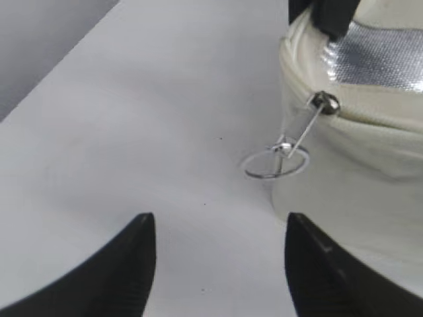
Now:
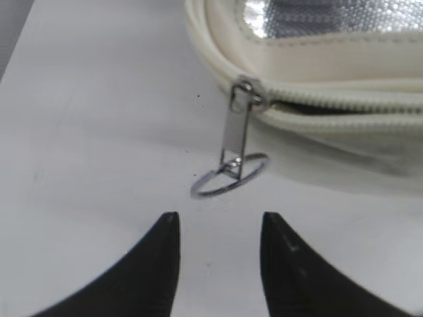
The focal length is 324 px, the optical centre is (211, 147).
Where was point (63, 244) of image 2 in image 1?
[54, 238]
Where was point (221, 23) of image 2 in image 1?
[305, 60]
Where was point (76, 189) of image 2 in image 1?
[84, 190]
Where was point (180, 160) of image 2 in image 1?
[191, 187]
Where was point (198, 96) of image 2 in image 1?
[220, 138]
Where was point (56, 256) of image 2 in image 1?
[42, 248]
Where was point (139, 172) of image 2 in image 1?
[149, 188]
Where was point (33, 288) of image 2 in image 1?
[6, 275]
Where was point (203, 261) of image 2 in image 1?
[193, 282]
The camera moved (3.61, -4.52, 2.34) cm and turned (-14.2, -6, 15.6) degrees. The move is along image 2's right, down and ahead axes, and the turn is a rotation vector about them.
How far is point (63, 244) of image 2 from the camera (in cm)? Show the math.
Same point in image 1: (54, 238)
Lens distortion: small
Corrected for the turn = (54, 238) rotated by (14.2, 6, -15.6) degrees = (117, 185)
Parallax in y = 185 − 244 = -59 px
Pixels from centre = 185 − 147 = 38 px
Depth = (focal length × move down − pixels from centre × move ahead) ÷ parallax = (324 × (-4.52) − 38 × 2.34) ÷ (-59) = (-1464.48 − 88.92) ÷ (-59) = -1553.4 ÷ (-59) = 26.3 cm
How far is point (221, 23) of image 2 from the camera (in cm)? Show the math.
Same point in image 1: (305, 60)
Lens distortion: small
Corrected for the turn = (305, 60) rotated by (14.2, 6, -15.6) degrees = (313, -70)
Parallax in y = -70 − 23 = -93 px
Pixels from centre = -70 − 147 = -217 px
Depth = (focal length × move down − pixels from centre × move ahead) ÷ parallax = (324 × (-4.52) − (-217) × 2.34) ÷ (-93) = (-1464.48 − (-507.78)) ÷ (-93) = -956.7 ÷ (-93) = 10.3 cm
